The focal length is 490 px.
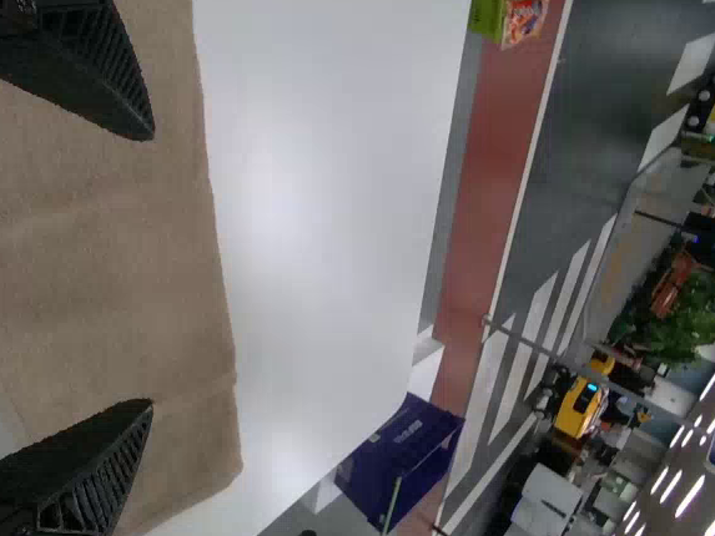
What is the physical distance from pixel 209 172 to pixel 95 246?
0.10m

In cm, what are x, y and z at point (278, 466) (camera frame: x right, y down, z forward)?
(-10.0, 25.4, 62.2)

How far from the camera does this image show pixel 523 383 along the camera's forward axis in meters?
5.86

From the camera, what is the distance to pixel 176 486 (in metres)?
0.45

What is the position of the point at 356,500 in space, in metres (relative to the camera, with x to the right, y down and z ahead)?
(-0.006, 1.036, 2.169)

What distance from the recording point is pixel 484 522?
7829 mm

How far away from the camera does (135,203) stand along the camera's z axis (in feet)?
1.06

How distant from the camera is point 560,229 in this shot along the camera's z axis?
4.38 meters

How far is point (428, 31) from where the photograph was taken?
1.649ft

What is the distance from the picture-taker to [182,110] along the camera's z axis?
12.75 inches

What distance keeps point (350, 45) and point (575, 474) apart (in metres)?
10.61

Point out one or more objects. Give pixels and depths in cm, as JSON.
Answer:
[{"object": "towel", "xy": [90, 259], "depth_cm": 31.5}]

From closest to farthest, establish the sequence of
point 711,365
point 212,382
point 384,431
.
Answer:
point 212,382 → point 384,431 → point 711,365

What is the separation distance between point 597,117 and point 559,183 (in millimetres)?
622

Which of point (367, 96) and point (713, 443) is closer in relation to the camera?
point (367, 96)

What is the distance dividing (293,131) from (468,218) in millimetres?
2452

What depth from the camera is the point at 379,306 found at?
2.141ft

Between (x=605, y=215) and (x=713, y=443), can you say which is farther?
(x=605, y=215)
